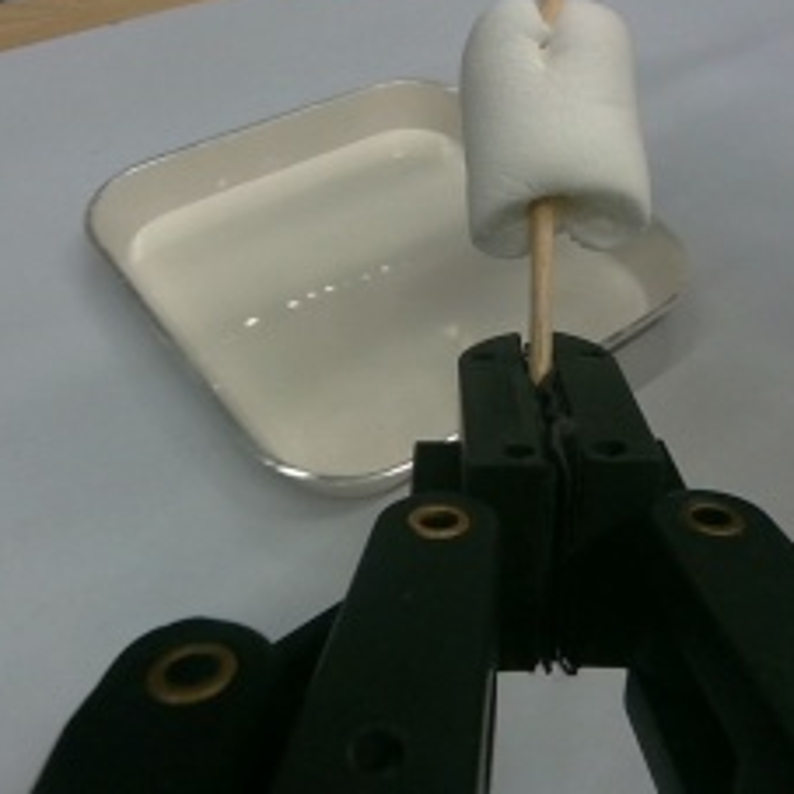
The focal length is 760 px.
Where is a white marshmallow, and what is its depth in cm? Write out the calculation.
Location: (554, 138)
Opposite edges: (467, 130), (635, 119)
Apparent span = √((635 − 467)² + (130 − 119)²) = 168 px
Real span ≈ 2.9 cm
Distance = focal length × real span ÷ apparent span = 760 × 2.9 ÷ 168 = 13.1 cm
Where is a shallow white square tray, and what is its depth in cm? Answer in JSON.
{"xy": [281, 236], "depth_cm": 26.1}
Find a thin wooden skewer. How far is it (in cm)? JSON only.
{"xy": [547, 211], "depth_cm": 12.4}
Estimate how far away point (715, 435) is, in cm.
21.9
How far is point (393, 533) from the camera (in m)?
0.072
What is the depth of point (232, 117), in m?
0.309
